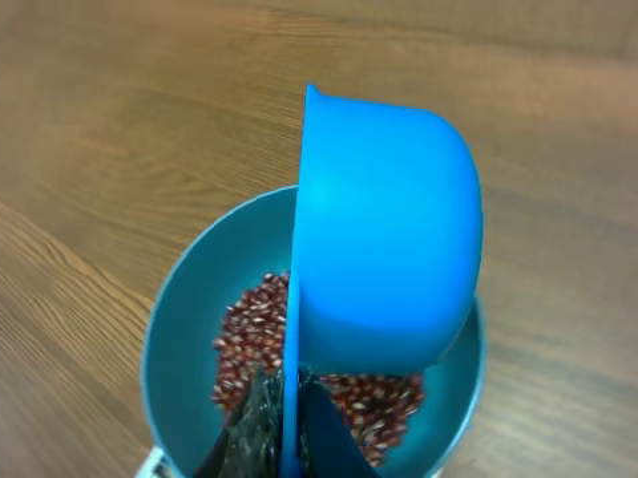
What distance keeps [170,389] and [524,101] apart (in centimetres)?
34.9

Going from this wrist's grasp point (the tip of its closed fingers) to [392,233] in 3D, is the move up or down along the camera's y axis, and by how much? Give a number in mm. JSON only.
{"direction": "up", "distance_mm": 36}

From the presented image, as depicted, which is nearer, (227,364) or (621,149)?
(227,364)

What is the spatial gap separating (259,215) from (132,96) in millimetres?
364

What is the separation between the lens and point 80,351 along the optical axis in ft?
1.146

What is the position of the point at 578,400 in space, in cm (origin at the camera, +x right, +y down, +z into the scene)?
(14.8, 9.2, 25.3)

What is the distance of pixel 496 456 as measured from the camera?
0.249 metres

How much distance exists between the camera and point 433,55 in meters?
0.424

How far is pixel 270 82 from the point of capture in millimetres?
464

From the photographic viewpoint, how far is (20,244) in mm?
432

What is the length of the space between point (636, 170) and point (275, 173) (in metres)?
0.277

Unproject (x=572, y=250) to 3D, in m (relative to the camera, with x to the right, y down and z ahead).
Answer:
(0.170, 0.008, 0.298)

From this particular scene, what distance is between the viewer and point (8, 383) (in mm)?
351

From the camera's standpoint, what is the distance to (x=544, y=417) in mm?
253

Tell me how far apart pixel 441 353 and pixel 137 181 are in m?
0.400

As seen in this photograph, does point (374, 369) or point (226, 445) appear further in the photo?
point (374, 369)

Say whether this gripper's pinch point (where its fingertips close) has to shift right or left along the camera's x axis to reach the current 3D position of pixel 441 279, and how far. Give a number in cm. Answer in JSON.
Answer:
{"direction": "right", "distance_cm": 3.3}

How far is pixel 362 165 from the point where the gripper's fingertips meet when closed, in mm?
53

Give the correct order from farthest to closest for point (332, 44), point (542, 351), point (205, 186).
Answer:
1. point (332, 44)
2. point (205, 186)
3. point (542, 351)

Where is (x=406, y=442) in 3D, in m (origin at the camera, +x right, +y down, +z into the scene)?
(0.044, 0.103, 0.220)

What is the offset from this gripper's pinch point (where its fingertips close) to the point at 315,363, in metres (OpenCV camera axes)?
(0.004, -0.003, 0.015)

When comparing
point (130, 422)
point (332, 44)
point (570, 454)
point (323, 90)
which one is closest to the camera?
point (570, 454)

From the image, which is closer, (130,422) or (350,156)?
(350,156)

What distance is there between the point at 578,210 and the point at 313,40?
325 mm

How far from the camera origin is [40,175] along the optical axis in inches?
18.97

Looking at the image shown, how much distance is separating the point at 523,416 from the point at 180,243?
29.1 cm

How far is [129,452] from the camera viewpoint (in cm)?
29.8
